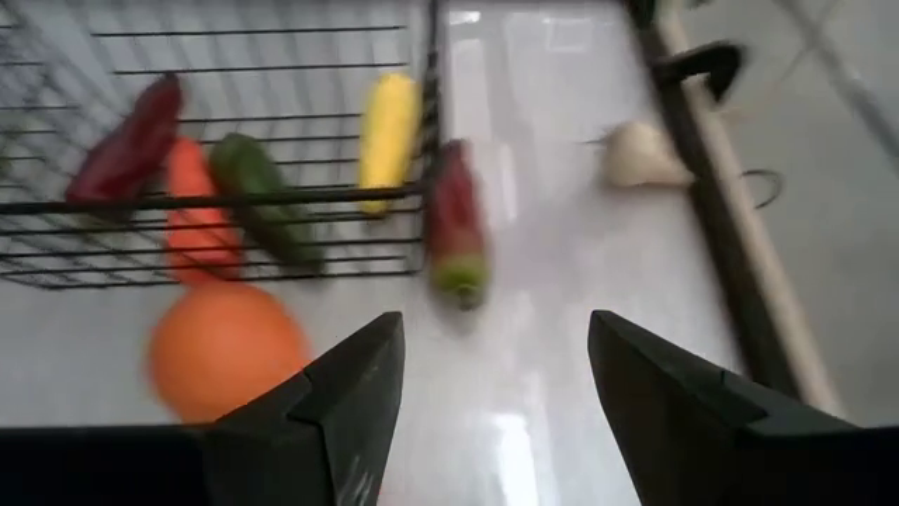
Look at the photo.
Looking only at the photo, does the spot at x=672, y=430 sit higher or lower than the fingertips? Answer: Lower.
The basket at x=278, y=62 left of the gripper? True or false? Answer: True.
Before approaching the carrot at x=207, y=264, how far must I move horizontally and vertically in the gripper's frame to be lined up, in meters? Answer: 0.160 meters left, then 0.045 meters down.
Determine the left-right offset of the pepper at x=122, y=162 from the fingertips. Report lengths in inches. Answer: 9.1 inches left.
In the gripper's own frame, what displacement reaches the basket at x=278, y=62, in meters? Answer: 0.172 meters left, then 0.075 meters up, then 0.354 meters forward.
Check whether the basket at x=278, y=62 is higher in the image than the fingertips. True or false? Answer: True.
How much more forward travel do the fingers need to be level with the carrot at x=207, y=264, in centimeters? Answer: 15.7 centimeters.
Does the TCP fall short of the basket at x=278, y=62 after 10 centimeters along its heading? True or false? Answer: True.
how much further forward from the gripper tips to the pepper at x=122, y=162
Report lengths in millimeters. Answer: 207 millimeters.
